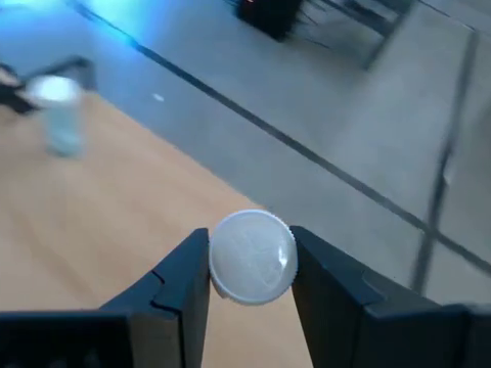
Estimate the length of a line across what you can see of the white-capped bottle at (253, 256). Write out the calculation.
Real size: about 2.6 cm
Endpoints: (253, 209), (253, 305)
Size in pixels = 305 - 209 = 96 px
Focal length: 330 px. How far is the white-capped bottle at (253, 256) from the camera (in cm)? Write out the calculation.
Depth = focal length * real size / size in pixels = 330 * 2.6 / 96 = 8.9 cm
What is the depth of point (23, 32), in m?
1.879
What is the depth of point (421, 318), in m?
0.044
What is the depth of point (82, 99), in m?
0.313
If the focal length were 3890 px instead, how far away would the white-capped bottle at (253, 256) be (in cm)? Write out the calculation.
Depth = focal length * real size / size in pixels = 3890 * 2.6 / 96 = 105.4 cm
